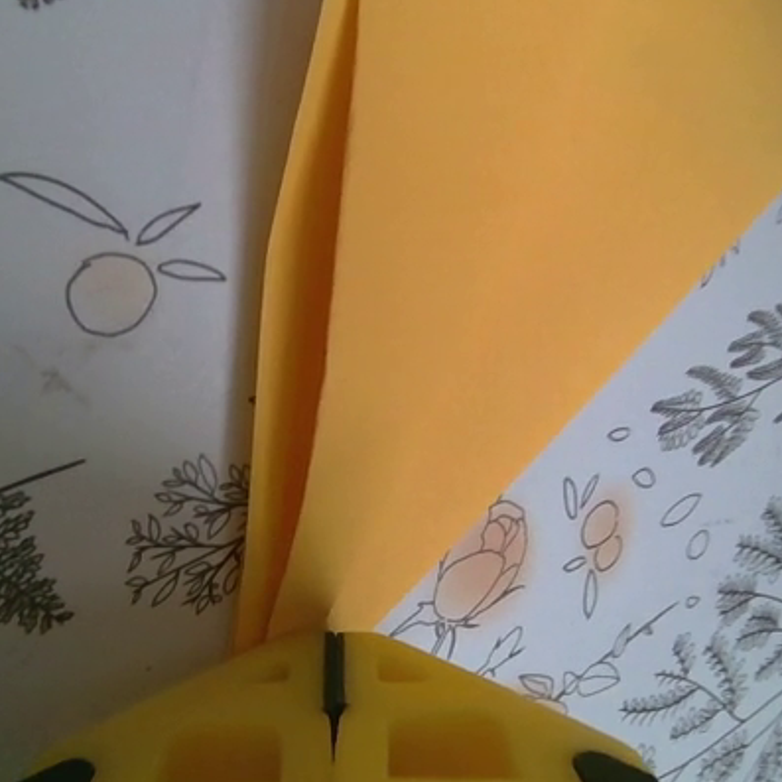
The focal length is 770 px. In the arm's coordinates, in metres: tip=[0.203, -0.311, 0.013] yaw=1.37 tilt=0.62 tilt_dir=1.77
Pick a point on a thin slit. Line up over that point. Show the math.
Thin slit: at (333, 674)
Going straight down, the gripper lands at: (321, 660)
Offset right in the picture ≈ -0.008 m
Offset up in the picture ≈ 0.009 m
Picture right, in the arm's axes = (cos(yaw), sin(yaw)) = (cos(1.37), sin(1.37)) = (0.199, 0.980)
Picture up, in the arm's axes = (-sin(yaw), cos(yaw)) = (-0.980, 0.199)
Move = offset right · picture right + offset up · picture up = -0.008 · (0.199, 0.980) + 0.009 · (-0.980, 0.199) = (-0.010, -0.006) m
Goal = tip + move = (0.203, -0.311) + (-0.010, -0.006) = (0.193, -0.317) m
Length of the move = √((-0.010)² + (-0.006)²) = 0.012 m
Already lined up (within 0.02 m)? 0.012 < 0.02, so yes
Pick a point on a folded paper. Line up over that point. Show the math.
Folded paper: at (548, 270)
Going straight down, the gripper lands at: (321, 660)
Offset right in the picture ≈ 0.037 m
Offset up in the picture ≈ 0.046 m
Picture right, in the arm's axes = (cos(yaw), sin(yaw)) = (cos(1.37), sin(1.37)) = (0.199, 0.980)
Picture up, in the arm's axes = (-sin(yaw), cos(yaw)) = (-0.980, 0.199)
Move = offset right · picture right + offset up · picture up = 0.037 · (0.199, 0.980) + 0.046 · (-0.980, 0.199) = (-0.038, 0.045) m
Goal = tip + move = (0.203, -0.311) + (-0.038, 0.045) = (0.165, -0.266) m
Length of the move = √((-0.038)² + 0.045²) = 0.059 m
Already lined up (within 0.02 m)? 0.059 ≥ 0.02, so no
